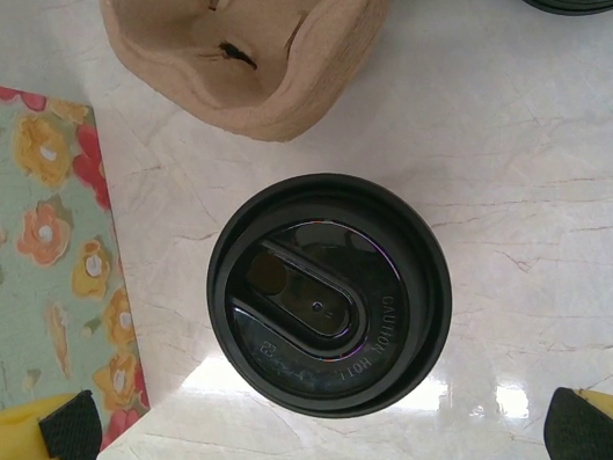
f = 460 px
With respect to the fingers, the brown pulp cup carrier is located on the left.
The fingertips would draw level with the brown pulp cup carrier after a forward move of 169 millimeters.
As shown by the wrist cam, the gripper reaches the brown pulp cup carrier in aim by moving up.
